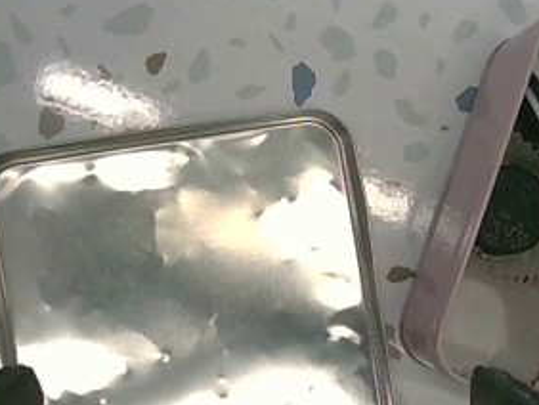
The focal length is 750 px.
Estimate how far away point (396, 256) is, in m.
0.387
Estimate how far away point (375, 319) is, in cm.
38.4
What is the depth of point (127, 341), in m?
0.367
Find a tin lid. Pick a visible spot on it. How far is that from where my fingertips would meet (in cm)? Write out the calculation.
Where the fingertips would meet: at (252, 381), depth ≈ 14.8 cm
Tin lid: at (180, 272), depth ≈ 37.0 cm
Forward = object depth - fingertip depth = 37.0 - 14.8 = 22.2 cm
Right of the fingertips ≈ -4.8 cm
Down from the fingertips ≈ -1.8 cm
Distance = √(forward² + right² + down²) = √(22.2² + (-4.8)² + (-1.8)²) = 22.8 cm
